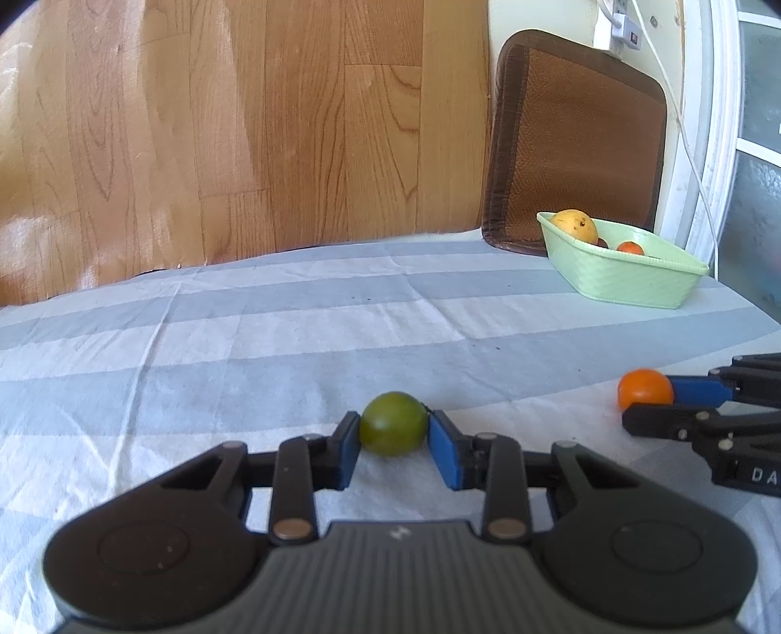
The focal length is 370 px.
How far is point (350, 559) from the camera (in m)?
0.051
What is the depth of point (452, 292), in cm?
30.9
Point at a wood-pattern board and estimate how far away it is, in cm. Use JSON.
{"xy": [166, 133], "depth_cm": 30.6}
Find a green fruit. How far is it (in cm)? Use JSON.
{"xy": [394, 423], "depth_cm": 14.4}
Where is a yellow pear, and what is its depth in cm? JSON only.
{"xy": [570, 221], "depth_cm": 36.8}
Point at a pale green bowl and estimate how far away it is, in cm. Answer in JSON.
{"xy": [600, 273], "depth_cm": 29.1}
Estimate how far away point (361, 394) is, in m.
0.197
